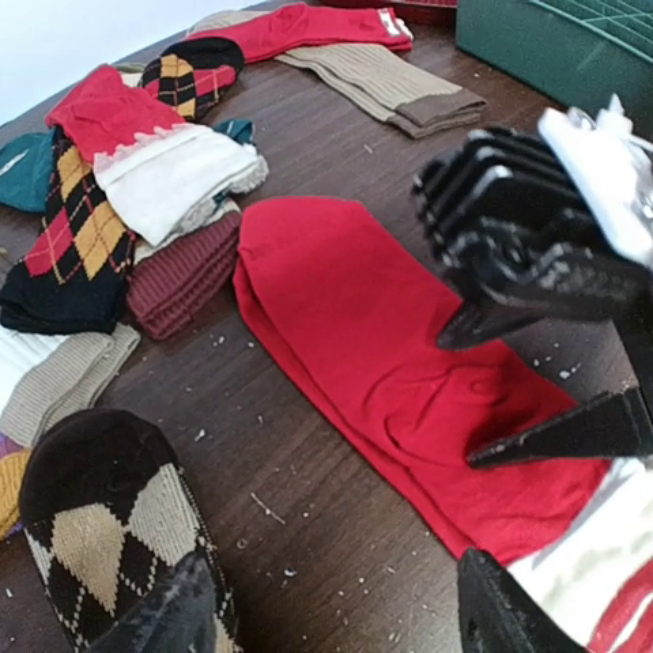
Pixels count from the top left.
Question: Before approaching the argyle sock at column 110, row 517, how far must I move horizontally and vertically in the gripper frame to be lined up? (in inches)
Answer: left: 3.5 inches, down: 1.7 inches

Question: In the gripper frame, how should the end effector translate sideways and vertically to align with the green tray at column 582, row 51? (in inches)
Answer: right: 7.5 inches, up: 7.0 inches

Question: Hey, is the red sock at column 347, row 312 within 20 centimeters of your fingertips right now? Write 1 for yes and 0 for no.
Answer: 1

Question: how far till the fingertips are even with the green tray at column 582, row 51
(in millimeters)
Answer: 280 millimeters

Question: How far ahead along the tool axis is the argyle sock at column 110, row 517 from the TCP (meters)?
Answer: 0.050 meters

